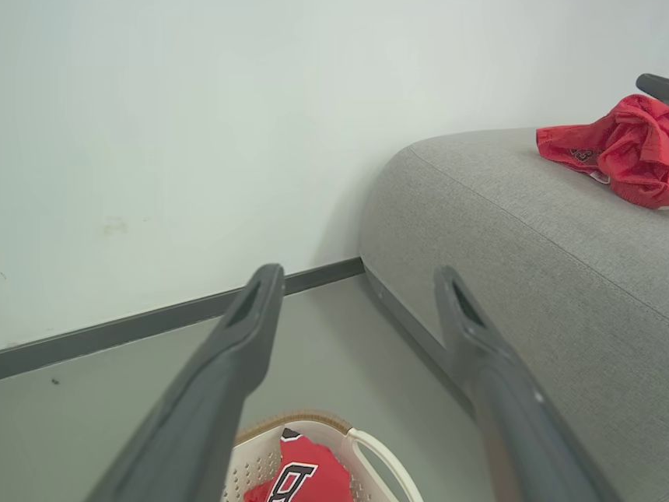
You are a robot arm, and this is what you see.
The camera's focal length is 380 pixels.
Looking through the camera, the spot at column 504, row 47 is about 25 inches away.
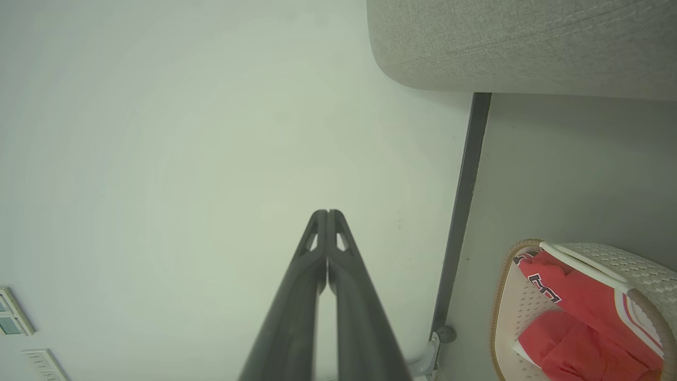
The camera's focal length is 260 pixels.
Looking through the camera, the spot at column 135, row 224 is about 23 inches away.
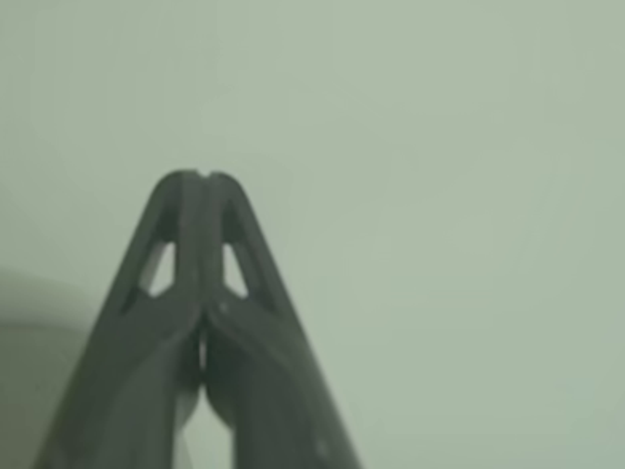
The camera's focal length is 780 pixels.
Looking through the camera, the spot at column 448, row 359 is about 31 inches away.
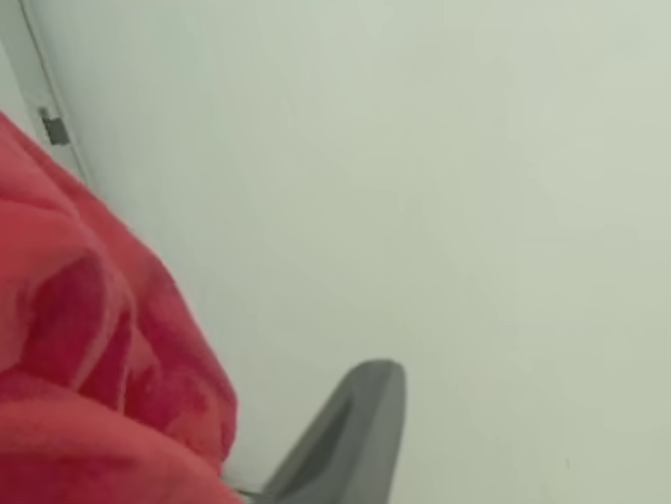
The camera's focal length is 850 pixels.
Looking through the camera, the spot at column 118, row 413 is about 7 inches away.
